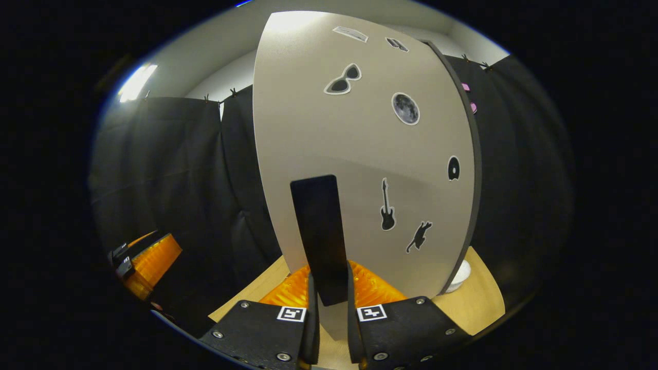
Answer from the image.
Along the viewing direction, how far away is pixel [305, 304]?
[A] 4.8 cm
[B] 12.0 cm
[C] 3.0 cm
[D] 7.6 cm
[D] 7.6 cm
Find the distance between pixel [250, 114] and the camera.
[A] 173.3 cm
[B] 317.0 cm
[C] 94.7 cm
[C] 94.7 cm
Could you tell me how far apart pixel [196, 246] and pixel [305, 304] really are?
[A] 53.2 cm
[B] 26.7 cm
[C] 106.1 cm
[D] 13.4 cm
[C] 106.1 cm
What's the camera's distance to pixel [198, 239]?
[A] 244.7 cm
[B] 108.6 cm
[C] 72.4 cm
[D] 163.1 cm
[C] 72.4 cm
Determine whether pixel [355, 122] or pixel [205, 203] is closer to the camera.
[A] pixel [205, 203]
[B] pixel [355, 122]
[B] pixel [355, 122]
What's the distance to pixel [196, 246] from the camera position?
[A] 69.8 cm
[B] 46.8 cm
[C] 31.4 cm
[A] 69.8 cm
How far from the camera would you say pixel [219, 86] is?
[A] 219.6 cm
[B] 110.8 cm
[B] 110.8 cm
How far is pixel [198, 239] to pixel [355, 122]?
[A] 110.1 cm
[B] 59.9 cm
[A] 110.1 cm
